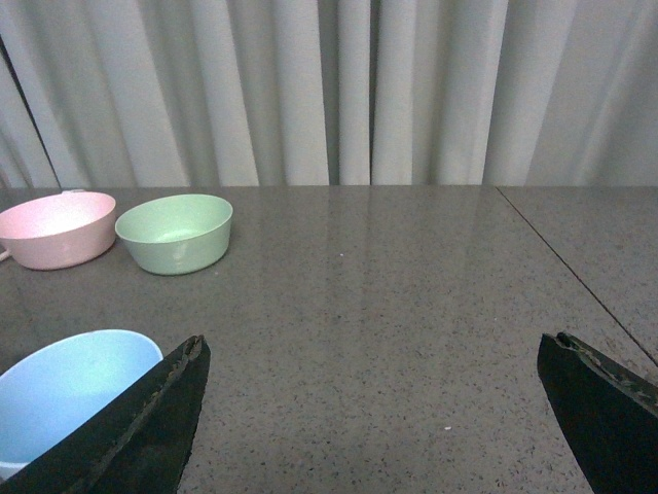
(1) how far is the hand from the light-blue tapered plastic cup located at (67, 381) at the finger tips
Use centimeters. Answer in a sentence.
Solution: The Euclidean distance from the gripper fingertips to the light-blue tapered plastic cup located at (67, 381) is 19.5cm.
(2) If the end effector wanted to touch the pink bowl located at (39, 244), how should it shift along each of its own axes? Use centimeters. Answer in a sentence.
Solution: It's 28.9cm to the left, 12.0cm down and 26.6cm forward in the gripper's frame.
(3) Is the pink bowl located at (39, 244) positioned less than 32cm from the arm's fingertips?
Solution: No
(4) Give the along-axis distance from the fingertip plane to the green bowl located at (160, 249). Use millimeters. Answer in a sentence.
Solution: In the gripper's forward direction, the gap from the tips to the green bowl located at (160, 249) measures 251mm.
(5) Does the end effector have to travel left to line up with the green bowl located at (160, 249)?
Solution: Yes
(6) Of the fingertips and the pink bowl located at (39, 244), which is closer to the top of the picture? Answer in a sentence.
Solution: The pink bowl located at (39, 244) is closer to the top edge than the fingertips.
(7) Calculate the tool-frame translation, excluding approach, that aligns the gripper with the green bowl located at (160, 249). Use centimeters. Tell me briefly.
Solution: Move 16.5cm to the left and 11.7cm down.
